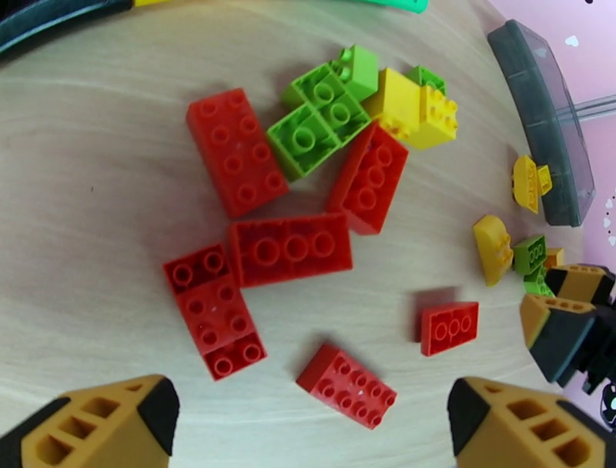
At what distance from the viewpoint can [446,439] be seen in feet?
0.829

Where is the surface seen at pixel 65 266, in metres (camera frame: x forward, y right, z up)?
(0.128, -0.126, -0.014)

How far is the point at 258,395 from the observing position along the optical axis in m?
0.173

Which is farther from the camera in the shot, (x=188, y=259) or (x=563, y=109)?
(x=563, y=109)

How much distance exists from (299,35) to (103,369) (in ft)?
0.805

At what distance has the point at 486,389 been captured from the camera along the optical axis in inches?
3.08

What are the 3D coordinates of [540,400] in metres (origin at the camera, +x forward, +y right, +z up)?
(0.064, 0.066, -0.046)

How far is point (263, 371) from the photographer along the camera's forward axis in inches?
6.90

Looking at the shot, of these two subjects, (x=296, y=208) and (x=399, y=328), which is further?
(x=399, y=328)

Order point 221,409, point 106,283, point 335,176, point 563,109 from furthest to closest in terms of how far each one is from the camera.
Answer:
point 563,109, point 335,176, point 221,409, point 106,283

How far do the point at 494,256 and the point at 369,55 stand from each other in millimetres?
202

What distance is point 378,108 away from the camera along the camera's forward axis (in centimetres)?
19.0

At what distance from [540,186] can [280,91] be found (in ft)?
1.092

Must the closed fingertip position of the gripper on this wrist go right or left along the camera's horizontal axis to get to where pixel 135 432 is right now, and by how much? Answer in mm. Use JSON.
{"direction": "left", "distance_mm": 47}

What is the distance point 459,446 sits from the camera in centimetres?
8.0

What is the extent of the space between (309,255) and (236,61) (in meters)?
0.127

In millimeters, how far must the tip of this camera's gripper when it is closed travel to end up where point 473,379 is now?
49

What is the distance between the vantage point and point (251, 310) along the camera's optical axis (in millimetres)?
174

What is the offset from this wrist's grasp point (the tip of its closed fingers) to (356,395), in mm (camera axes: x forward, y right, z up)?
(92, 26, -47)

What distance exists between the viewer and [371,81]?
0.182 meters

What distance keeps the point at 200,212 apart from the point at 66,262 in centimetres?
8.1

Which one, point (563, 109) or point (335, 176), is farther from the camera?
point (563, 109)

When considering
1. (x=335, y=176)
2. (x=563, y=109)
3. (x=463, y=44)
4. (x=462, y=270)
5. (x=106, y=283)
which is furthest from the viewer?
(x=563, y=109)

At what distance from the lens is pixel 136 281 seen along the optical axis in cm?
14.7

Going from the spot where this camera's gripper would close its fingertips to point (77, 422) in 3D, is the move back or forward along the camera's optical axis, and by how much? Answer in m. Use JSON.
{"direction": "back", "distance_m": 0.037}

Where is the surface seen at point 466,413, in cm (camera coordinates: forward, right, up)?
(8.0, 4.8, -5.3)

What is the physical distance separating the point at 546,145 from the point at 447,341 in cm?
31.1
